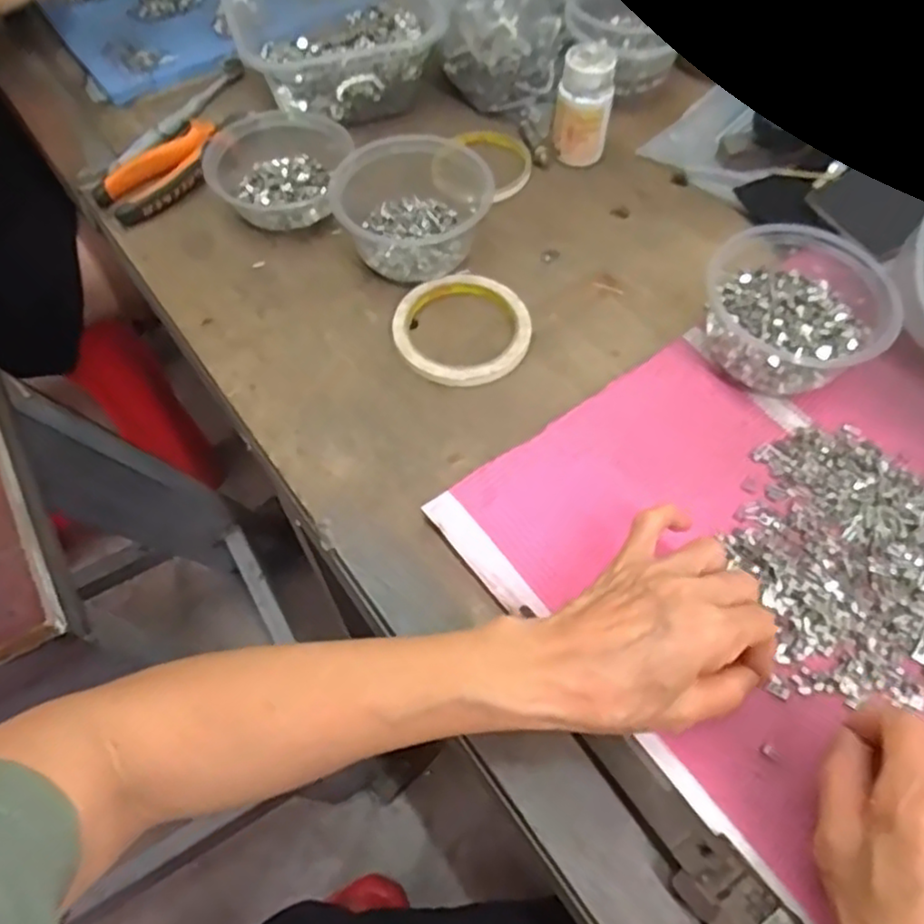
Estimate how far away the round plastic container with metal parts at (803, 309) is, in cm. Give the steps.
Endpoints: (705, 309), (903, 309)
True span ≈ 13.2 cm
Span in the image = 903 - 705 = 198 px
Focal length ≈ 710 px
Depth = focal length × true span / span in the image = 710 × 13.2 / 198 = 47.3 cm
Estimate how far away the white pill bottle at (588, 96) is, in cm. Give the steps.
Endpoints: (593, 41), (574, 167)
True span ≈ 10.5 cm
Span in the image = √((593 - 574)² + (167 - 41)²) = 127 px
Depth = focal length × true span / span in the image = 710 × 10.5 / 127 = 58.7 cm
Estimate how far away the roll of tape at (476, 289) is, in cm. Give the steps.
Endpoints: (391, 329), (533, 329)
True span ≈ 10.3 cm
Span in the image = 533 - 391 = 142 px
Depth = focal length × true span / span in the image = 710 × 10.3 / 142 = 51.5 cm
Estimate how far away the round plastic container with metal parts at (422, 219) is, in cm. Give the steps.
Endpoints: (328, 192), (495, 192)
True span ≈ 12.8 cm
Span in the image = 495 - 328 = 167 px
Depth = focal length × true span / span in the image = 710 × 12.8 / 167 = 54.4 cm
